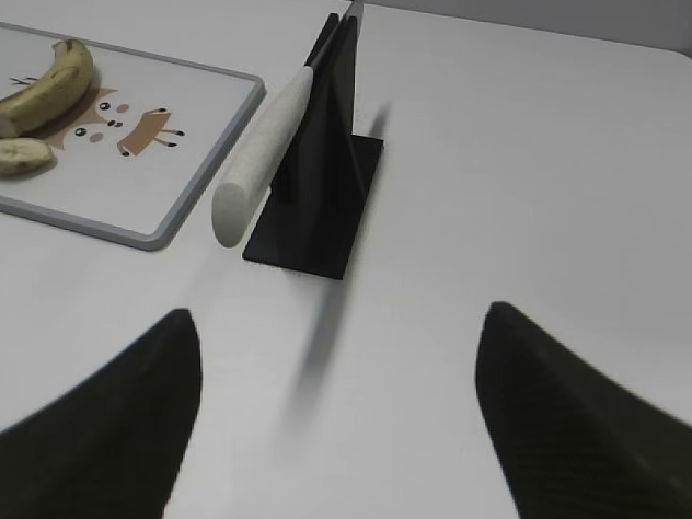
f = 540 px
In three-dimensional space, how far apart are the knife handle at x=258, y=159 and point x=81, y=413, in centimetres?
roughly 20.4 centimetres
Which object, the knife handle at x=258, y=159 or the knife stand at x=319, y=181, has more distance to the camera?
the knife stand
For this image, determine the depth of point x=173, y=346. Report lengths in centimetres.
roughly 10.1 centimetres
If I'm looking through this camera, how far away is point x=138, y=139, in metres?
roughly 0.491 metres
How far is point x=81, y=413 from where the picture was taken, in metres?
roughly 0.078 metres
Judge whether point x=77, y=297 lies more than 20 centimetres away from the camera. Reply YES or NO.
YES
